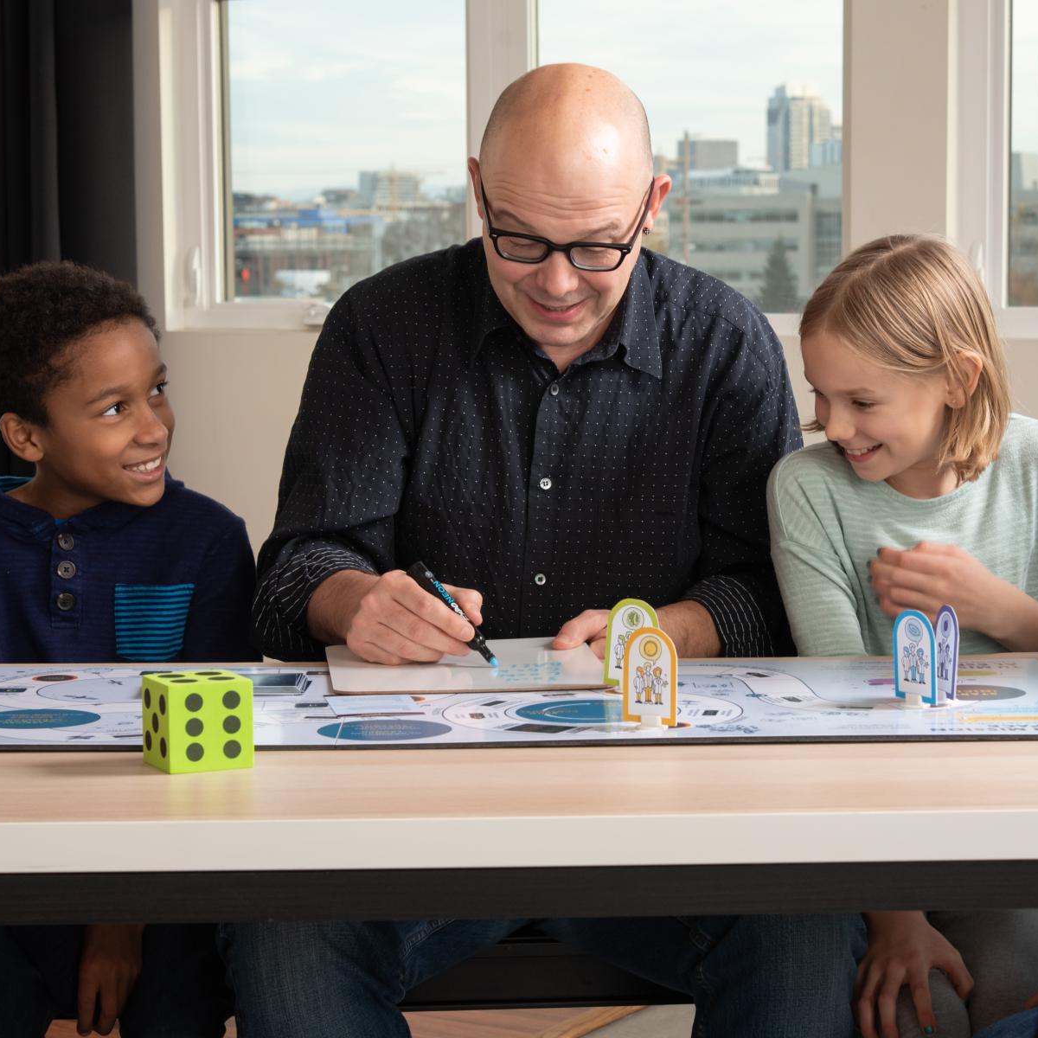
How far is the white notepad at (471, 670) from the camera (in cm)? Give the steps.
Opposite edges: (329, 670), (602, 661)
Actual size ≈ 24.5 cm
Apparent size = sqrt((602 - 329)^2 + (670 - 661)^2) = 273 px
Focal length ≈ 1530 px
Depth = focal length * actual size / apparent size = 1530 * 24.5 / 273 = 137.3 cm
